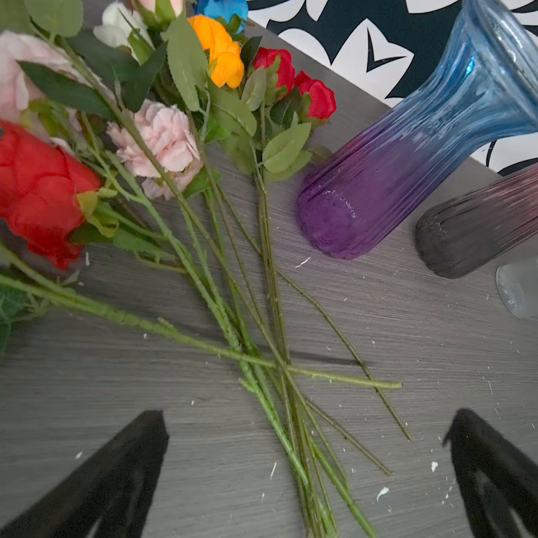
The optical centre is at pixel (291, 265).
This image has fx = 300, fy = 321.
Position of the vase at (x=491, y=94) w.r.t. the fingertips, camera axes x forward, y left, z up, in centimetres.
11.0, -13.0, 15.6
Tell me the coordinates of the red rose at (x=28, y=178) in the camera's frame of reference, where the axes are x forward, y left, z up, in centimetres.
17.1, 15.6, 4.3
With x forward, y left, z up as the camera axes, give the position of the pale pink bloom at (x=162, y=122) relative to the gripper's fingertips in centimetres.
13.0, 10.4, 14.7
